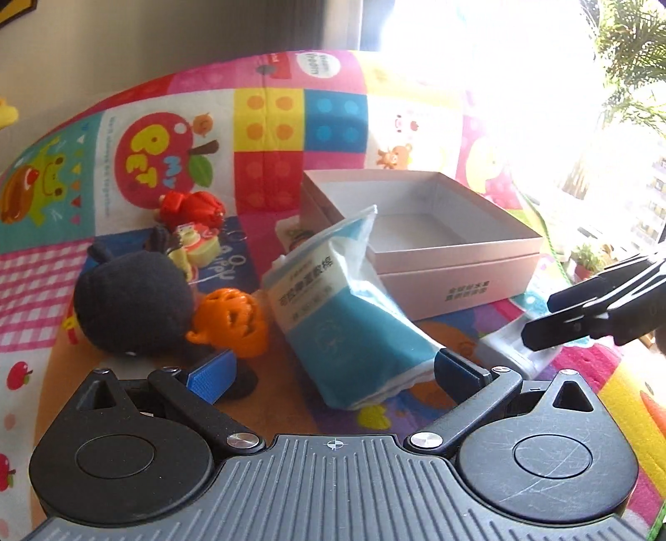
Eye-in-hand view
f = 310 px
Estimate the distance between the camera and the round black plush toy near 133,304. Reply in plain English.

About 165 mm from the camera.

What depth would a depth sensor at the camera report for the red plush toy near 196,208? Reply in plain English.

The depth is 309 mm.

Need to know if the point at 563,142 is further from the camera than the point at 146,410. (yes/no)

Yes

